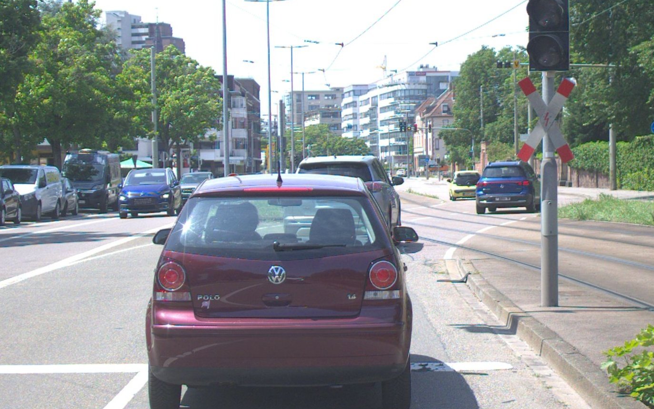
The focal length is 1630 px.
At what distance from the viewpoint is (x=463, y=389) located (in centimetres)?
1137

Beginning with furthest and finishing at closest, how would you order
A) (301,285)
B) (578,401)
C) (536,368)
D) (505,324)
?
(505,324)
(536,368)
(578,401)
(301,285)

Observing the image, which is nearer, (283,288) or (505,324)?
(283,288)

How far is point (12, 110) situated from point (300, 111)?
2122 cm

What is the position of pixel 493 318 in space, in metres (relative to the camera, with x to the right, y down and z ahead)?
(1.66, 1.13, 16.25)

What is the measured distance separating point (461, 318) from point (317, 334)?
717cm

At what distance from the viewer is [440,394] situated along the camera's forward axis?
11.1 meters

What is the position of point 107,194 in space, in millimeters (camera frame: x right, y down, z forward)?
(-9084, -422, 67826)

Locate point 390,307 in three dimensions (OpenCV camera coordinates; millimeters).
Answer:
(362, 578, 9276)

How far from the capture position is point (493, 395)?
36.2 ft

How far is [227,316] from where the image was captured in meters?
9.23

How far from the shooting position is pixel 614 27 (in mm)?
61129

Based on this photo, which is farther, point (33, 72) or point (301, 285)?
point (33, 72)

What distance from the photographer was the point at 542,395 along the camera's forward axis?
11.0m

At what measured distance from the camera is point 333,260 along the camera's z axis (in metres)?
9.29

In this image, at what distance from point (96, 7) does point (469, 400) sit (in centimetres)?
6587

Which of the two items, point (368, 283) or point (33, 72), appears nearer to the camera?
point (368, 283)

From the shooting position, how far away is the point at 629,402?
9843 mm

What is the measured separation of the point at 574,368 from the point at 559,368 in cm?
85

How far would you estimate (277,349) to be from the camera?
30.0 feet

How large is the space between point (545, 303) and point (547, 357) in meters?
3.64

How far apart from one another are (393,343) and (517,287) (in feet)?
32.6

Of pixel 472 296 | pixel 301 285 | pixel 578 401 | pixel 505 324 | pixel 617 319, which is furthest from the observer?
pixel 472 296
